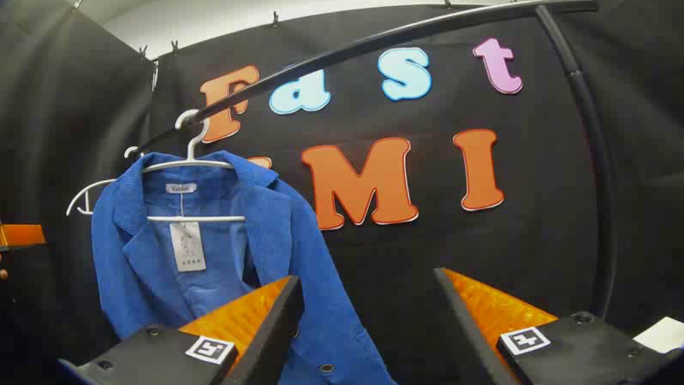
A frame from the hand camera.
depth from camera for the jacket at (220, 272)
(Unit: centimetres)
44.4 cm

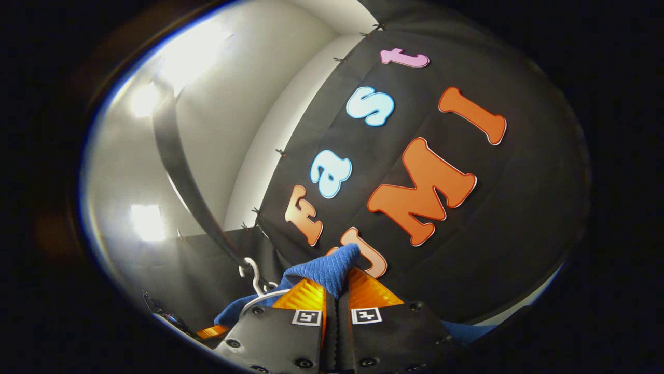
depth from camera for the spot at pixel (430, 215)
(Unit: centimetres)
52.2 cm

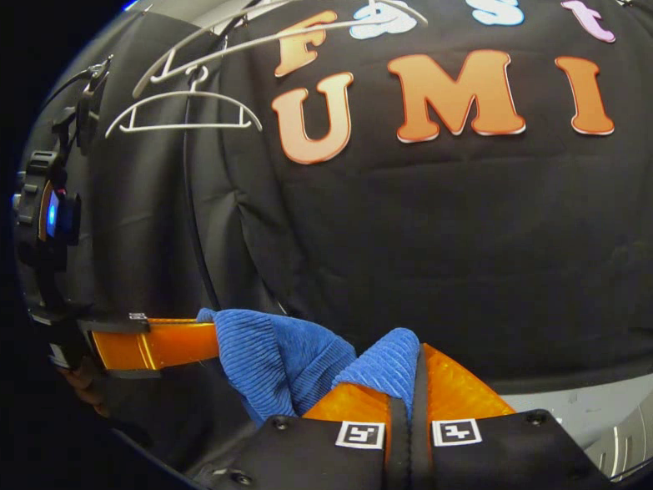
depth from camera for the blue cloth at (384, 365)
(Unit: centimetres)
11.1 cm

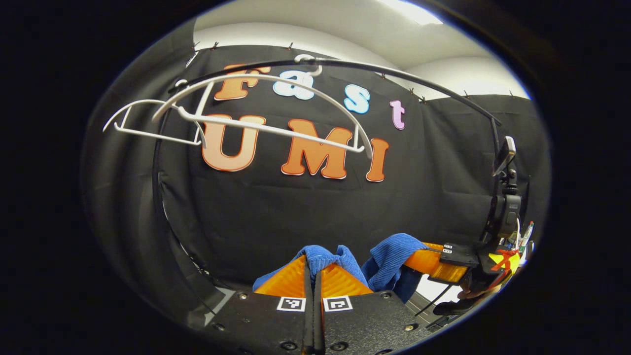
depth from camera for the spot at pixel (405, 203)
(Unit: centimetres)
90.5 cm

